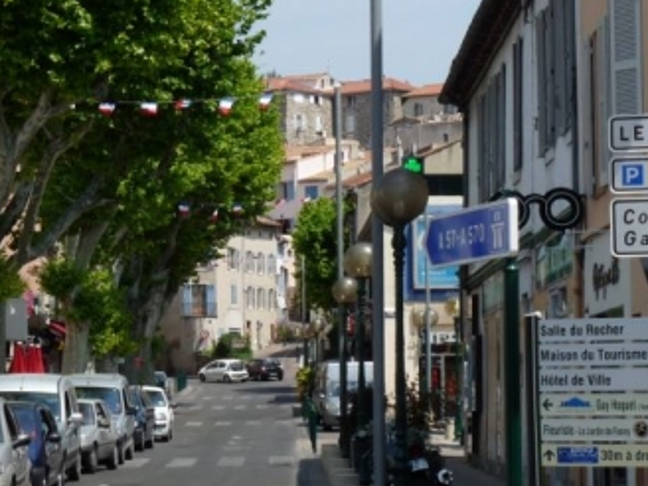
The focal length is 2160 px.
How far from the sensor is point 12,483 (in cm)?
2562

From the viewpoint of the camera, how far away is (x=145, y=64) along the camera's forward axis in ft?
134

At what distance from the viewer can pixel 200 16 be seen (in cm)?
4322

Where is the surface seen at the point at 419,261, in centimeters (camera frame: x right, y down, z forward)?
(228, 44, 5190)

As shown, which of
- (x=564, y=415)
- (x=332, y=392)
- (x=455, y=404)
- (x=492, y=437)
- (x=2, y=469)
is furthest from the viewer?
(x=332, y=392)

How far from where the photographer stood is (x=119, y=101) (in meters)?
43.8

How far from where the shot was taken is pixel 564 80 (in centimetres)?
2726

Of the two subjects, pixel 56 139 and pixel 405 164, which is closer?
pixel 405 164

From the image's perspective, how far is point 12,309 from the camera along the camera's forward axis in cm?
6690

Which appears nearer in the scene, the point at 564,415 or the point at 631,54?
the point at 564,415

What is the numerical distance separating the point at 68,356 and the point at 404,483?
162ft

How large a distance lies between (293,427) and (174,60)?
2772 centimetres

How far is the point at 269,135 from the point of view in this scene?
6772 cm

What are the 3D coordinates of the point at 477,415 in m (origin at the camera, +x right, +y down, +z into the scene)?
(2.89, 3.28, 41.37)

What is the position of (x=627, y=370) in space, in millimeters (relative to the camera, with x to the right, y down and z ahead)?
(2171, 912, 15717)

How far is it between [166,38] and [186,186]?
1684cm

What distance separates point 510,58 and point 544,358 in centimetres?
1909

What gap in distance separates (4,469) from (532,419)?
10.9 m

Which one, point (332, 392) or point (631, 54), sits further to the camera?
point (332, 392)

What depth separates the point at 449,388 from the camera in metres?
66.1

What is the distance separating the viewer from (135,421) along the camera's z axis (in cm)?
5074

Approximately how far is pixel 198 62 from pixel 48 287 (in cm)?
1856

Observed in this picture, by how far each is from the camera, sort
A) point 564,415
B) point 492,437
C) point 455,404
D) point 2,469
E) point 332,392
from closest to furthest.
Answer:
point 564,415
point 2,469
point 492,437
point 455,404
point 332,392
